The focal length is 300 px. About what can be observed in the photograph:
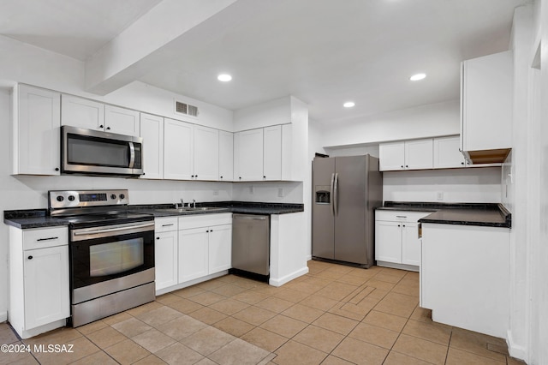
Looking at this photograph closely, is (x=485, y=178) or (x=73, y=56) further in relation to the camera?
(x=485, y=178)

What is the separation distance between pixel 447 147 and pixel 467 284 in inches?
97.0

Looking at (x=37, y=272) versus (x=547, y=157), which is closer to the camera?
(x=547, y=157)

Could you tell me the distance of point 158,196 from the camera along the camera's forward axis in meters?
3.97

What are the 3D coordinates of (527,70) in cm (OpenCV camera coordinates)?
(176, -78, 207)

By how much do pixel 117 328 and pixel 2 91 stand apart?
239 centimetres

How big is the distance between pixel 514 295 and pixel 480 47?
211cm

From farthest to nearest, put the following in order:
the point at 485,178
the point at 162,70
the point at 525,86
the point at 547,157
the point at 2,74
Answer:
1. the point at 485,178
2. the point at 162,70
3. the point at 2,74
4. the point at 525,86
5. the point at 547,157

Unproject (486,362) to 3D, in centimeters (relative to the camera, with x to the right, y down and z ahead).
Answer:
(149, 126, 208)

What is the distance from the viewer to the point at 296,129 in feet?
13.5

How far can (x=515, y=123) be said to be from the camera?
217 cm

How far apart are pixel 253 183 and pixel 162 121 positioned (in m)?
1.73

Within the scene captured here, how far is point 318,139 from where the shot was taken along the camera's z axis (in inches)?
212

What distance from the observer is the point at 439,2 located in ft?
6.77

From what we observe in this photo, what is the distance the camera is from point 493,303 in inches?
93.5

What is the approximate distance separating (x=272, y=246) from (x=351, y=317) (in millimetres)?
1307

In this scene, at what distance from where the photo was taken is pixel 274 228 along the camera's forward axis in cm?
375

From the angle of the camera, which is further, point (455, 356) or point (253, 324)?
point (253, 324)

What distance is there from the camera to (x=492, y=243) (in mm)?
2385

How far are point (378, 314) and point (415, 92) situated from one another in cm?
277

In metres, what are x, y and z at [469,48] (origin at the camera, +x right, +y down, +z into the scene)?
(1.77, -1.22, 2.70)

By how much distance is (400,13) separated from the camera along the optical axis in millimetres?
2184

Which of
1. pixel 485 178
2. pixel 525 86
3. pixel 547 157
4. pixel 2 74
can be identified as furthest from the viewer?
pixel 485 178
